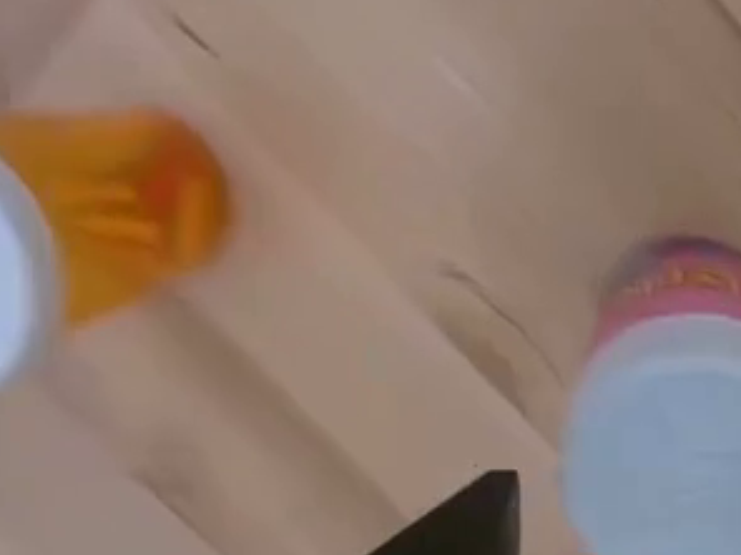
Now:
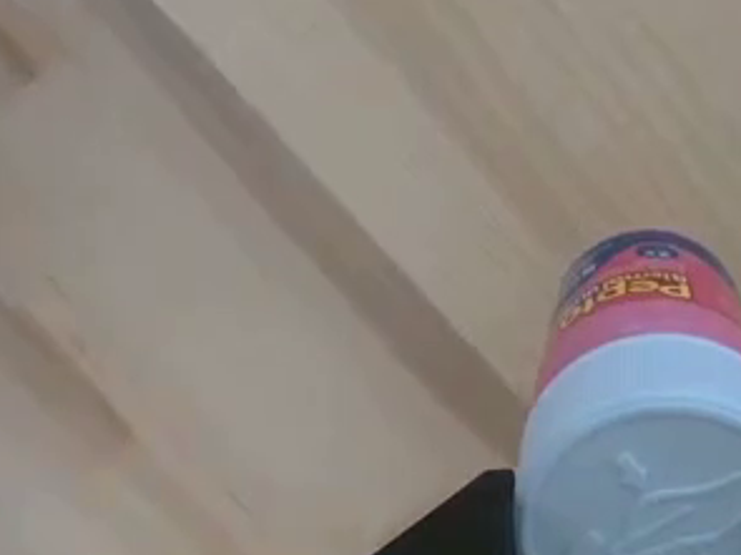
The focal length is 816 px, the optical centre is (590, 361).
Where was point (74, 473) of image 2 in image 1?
out of view
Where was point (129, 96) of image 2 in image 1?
out of view
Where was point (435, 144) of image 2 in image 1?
out of view
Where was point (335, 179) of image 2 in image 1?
out of view
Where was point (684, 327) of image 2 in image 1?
moved
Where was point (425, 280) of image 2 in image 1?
out of view
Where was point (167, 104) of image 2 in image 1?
out of view
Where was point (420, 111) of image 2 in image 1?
out of view
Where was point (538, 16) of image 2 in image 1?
out of view
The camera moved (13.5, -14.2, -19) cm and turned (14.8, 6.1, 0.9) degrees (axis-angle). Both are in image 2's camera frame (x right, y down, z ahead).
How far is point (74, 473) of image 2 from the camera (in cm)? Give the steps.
In image 1: out of view, so can't triangulate
Depth by eye: about 35.6 cm
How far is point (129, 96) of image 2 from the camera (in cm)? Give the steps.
In image 1: out of view, so can't triangulate
Depth by eye: about 34.2 cm
